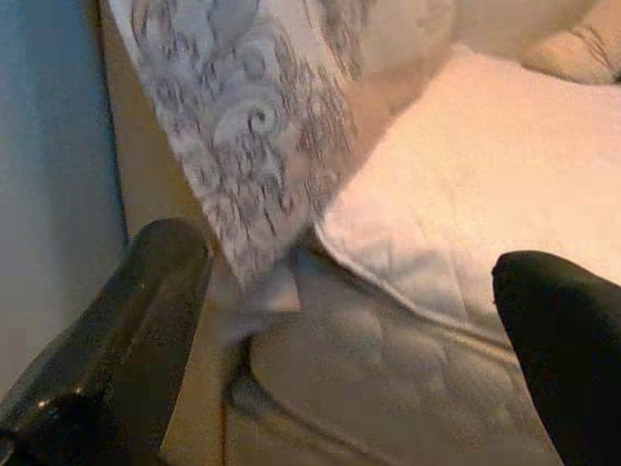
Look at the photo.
Distance from the patterned blanket at pixel (254, 101) to the spot at (592, 202)?
~478 mm.
Which one is closer up, the spot at (264, 256) or the spot at (341, 136)?
The spot at (264, 256).
How far are the spot at (264, 256) and the spot at (466, 213) from each other?
~257 mm.
Tell me the distance from the viewpoint to the spot at (466, 213).
~516 mm.
What's the z-distance of the spot at (444, 312) from the camera?
~465 mm.
How much distance separates the camera from the patterned blanket at pixel (254, 101)?
~353 mm.
How far back from the lens is the spot at (270, 213)?
~383 mm.
